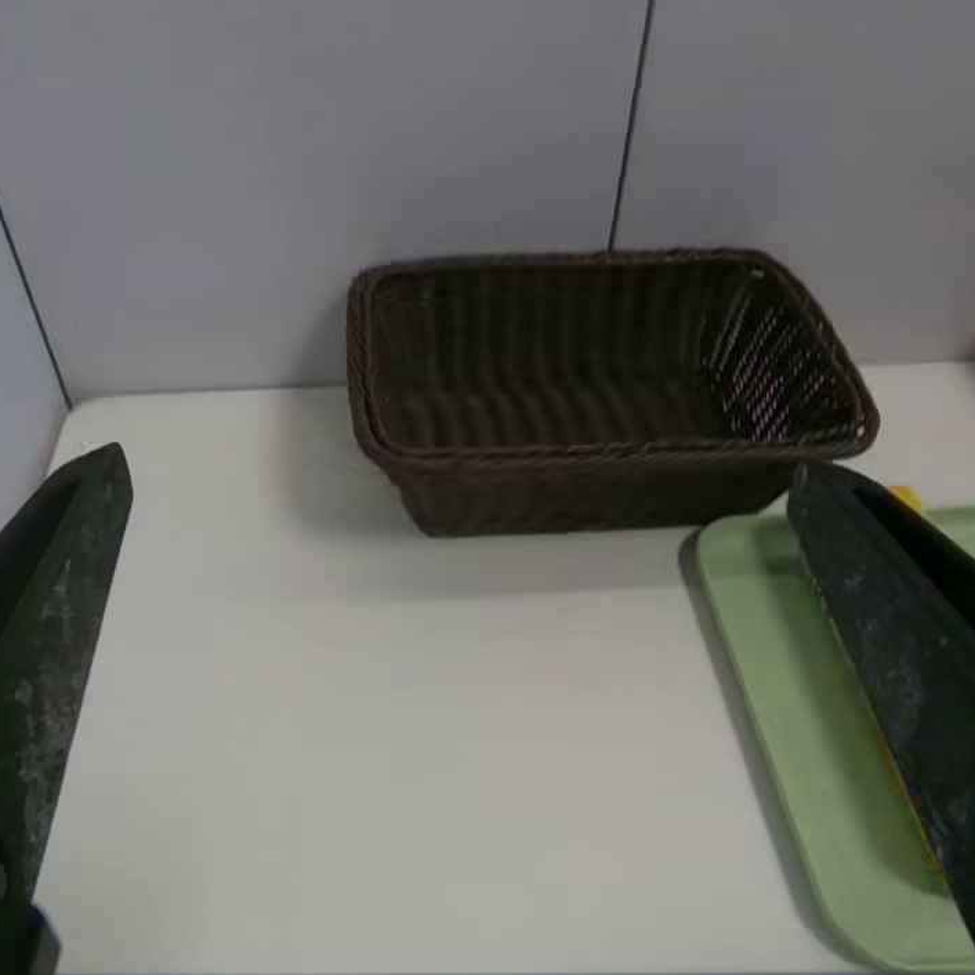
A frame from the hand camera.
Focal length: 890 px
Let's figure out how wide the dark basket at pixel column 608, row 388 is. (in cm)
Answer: In reality, the dark basket at pixel column 608, row 388 is 18.6 cm wide.
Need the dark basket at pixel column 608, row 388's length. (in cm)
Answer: Along its longest axis, the dark basket at pixel column 608, row 388 measures 29.2 cm.
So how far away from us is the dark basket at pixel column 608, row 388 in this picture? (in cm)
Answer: In camera coordinates, the dark basket at pixel column 608, row 388 has a depth of 64.3 cm.
